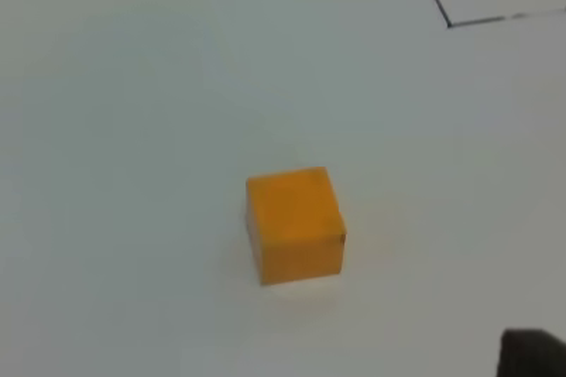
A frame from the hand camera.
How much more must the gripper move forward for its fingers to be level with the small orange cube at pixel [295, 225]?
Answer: I'd say 26 cm.
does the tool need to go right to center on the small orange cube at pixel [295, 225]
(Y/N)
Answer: Y.
